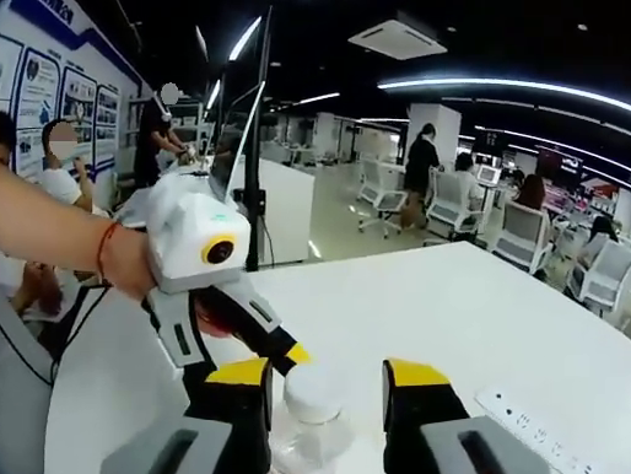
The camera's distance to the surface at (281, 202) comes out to 2.0 metres.
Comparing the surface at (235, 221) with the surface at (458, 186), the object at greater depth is the surface at (458, 186).
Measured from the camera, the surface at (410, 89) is 4.5 metres away.
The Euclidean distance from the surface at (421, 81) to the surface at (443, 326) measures 4.7 metres.
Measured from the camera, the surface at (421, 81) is 3.7 metres away.
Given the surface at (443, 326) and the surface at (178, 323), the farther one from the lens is the surface at (443, 326).
